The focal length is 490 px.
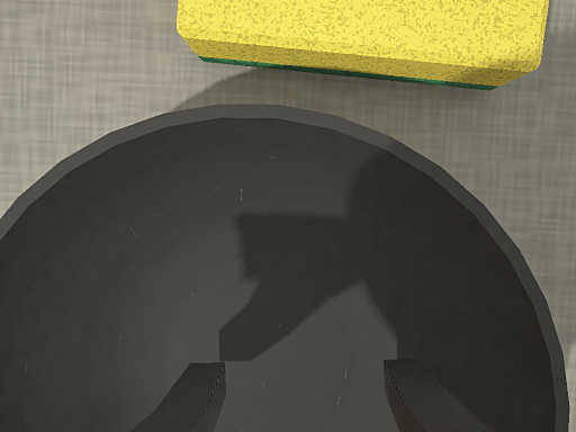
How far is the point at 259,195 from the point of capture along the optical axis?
0.460ft

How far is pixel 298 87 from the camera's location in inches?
5.94

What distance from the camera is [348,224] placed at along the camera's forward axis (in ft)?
0.46

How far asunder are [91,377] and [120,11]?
111mm

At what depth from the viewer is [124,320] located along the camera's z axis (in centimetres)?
15.0

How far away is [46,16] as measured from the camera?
151 millimetres

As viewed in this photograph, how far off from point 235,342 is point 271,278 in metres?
0.02

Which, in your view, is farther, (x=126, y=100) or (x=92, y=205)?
(x=126, y=100)

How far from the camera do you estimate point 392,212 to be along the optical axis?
0.430 feet

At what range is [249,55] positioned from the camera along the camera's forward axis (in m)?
0.14

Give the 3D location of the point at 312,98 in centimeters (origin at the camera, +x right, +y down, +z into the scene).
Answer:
(0.7, -3.6, 15.1)

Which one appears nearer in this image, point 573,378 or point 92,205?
point 92,205

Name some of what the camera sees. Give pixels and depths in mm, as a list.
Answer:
- bowl (264, 281): 151 mm

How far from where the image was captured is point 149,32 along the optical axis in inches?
5.93

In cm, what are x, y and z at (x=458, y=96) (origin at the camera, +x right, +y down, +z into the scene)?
(5.2, -3.6, 15.0)

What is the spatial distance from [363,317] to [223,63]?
0.09 metres

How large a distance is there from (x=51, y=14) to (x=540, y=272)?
17.0 cm
